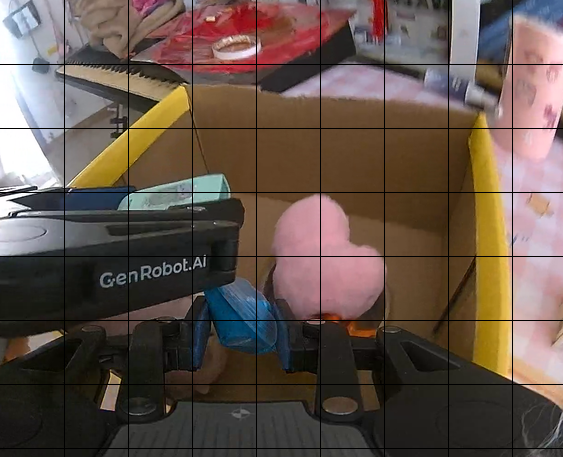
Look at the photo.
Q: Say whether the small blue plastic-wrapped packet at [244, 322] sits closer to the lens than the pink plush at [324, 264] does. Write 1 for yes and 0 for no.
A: 1
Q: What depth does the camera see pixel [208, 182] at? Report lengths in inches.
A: about 6.9 in
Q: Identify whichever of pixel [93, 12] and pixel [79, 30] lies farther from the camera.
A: pixel [79, 30]
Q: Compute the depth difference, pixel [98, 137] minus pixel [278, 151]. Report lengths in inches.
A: about 68.3 in
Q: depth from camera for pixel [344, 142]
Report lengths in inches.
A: about 9.6 in
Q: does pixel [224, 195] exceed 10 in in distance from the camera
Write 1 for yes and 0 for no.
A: 0
